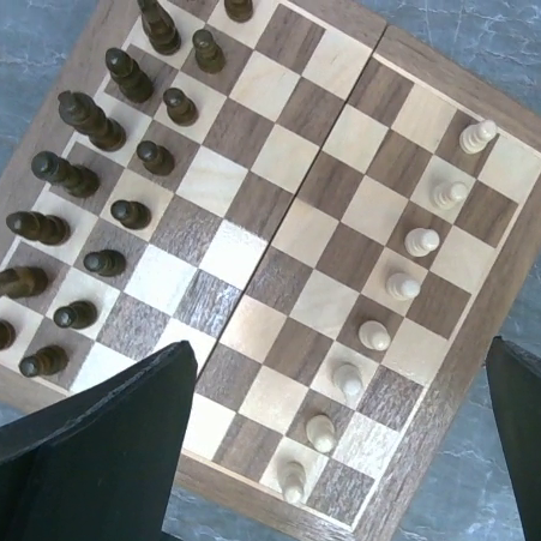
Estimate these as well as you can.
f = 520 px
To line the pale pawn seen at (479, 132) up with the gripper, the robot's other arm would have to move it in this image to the left.
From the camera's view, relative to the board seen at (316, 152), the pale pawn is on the right.
